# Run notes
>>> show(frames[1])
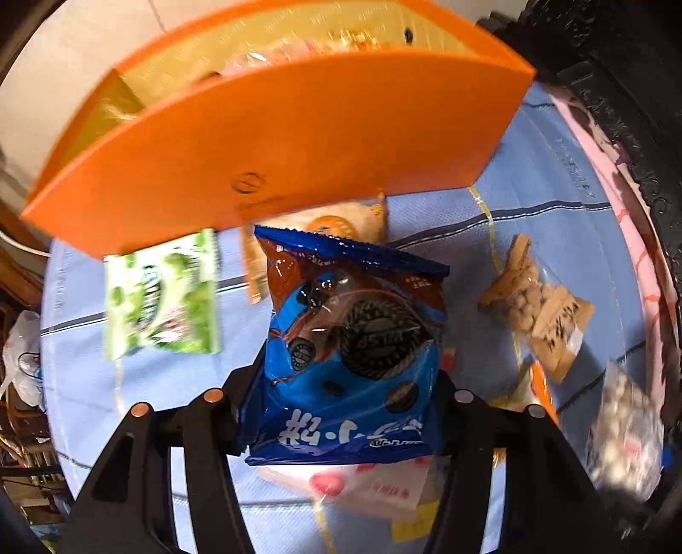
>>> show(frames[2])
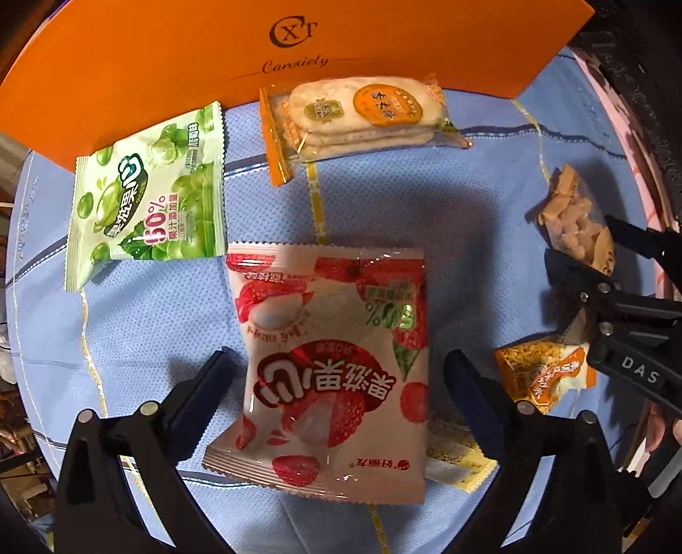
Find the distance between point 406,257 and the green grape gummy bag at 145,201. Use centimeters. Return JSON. {"answer_cm": 12.2}
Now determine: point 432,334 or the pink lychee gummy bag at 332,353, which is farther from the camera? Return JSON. {"answer": "point 432,334"}
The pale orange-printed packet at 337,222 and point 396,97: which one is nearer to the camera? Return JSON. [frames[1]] {"answer": "point 396,97"}
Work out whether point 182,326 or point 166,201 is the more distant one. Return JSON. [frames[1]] {"answer": "point 182,326"}
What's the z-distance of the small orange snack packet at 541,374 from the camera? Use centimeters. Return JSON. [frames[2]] {"answer_cm": 9.8}
